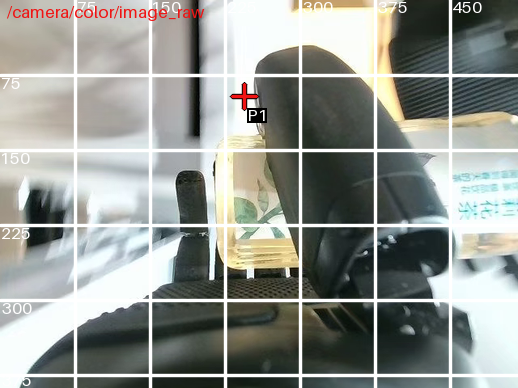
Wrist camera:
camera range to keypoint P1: 27.0cm
